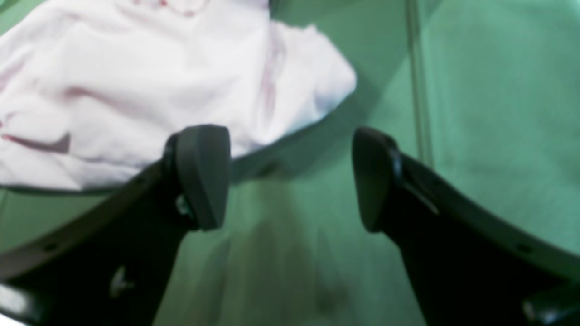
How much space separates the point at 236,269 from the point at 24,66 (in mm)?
283

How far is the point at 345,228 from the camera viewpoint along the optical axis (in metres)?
0.16

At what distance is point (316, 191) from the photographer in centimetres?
17.4

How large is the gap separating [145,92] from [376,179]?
184 mm

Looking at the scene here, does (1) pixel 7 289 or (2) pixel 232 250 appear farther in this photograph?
(2) pixel 232 250

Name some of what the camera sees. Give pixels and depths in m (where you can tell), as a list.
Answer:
- table [499,113]: 0.170 m
- t-shirt [135,91]

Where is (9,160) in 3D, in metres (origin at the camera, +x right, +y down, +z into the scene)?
(-0.244, -0.003, 0.211)

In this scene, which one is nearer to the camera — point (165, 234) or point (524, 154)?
point (165, 234)

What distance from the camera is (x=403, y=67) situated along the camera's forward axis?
198 millimetres

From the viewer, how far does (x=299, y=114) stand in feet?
0.56

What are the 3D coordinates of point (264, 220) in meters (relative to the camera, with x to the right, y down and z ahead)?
(-0.018, 0.040, 0.173)

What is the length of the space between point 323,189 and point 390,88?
0.317 ft

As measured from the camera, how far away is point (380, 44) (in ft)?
0.69

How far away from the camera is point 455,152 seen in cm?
16.5

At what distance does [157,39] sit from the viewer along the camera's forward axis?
22.8 cm

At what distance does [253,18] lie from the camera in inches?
7.92

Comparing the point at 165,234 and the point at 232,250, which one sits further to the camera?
the point at 232,250

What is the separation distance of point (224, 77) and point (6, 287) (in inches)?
6.52
